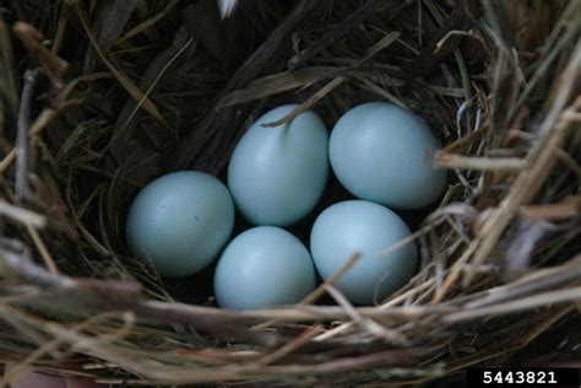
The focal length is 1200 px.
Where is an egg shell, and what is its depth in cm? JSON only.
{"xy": [280, 167], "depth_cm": 20.8}
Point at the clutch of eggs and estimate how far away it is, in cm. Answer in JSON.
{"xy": [288, 198], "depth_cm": 20.9}
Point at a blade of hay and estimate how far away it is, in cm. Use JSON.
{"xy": [278, 84], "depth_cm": 22.0}
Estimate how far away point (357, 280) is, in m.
0.20
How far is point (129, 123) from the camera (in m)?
0.22
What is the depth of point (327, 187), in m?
0.22
